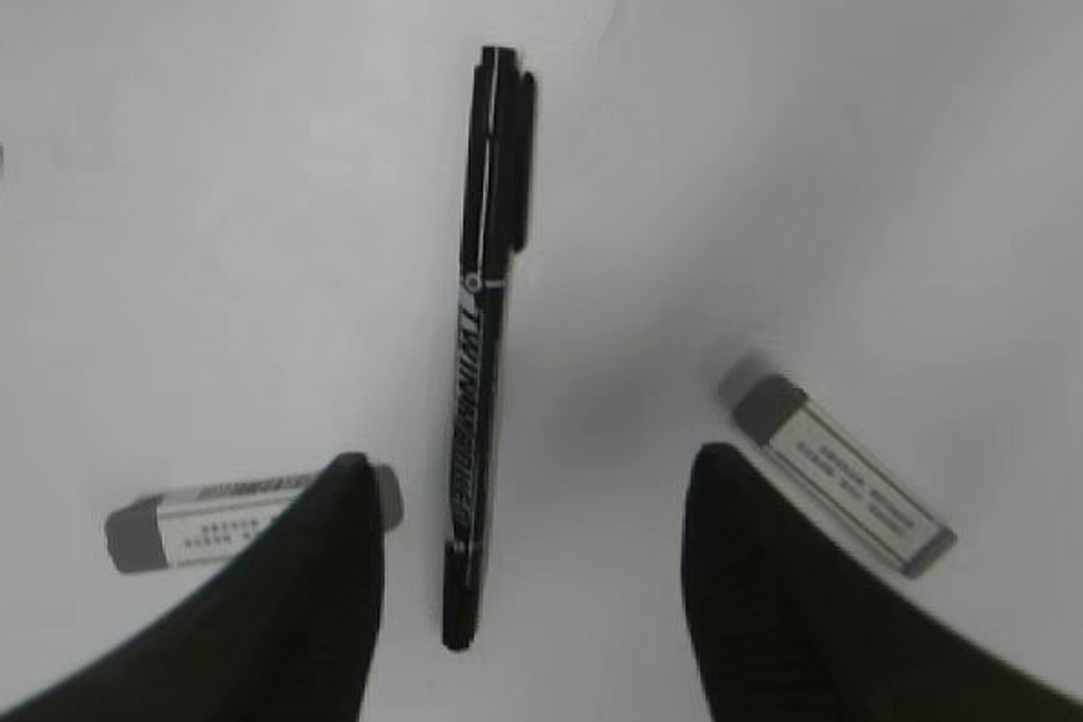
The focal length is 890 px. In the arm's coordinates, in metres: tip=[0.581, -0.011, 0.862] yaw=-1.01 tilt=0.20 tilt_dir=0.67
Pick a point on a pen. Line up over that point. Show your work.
Pen: at (487, 330)
Where the gripper would land: (539, 352)
Gap right in the picture: about -0.012 m
Gap up in the picture: about 0.007 m
Picture right, in the arm's axes = (cos(yaw), sin(yaw)) = (cos(-1.01), sin(-1.01)) = (0.532, -0.847)
Picture up, in the arm's axes = (-sin(yaw), cos(yaw)) = (0.847, 0.532)
Move = gap right * picture right + gap up * picture up = -0.012 * (0.532, -0.847) + 0.007 * (0.847, 0.532) = (0.000, 0.014) m
Target = tip + move = (0.581, -0.011) + (0.000, 0.014) = (0.581, 0.003) m
Distance to move = sqrt(0.000^2 + 0.014^2) = 0.014 m
Lined up already (within 0.02 m)? 0.014 < 0.02, so yes
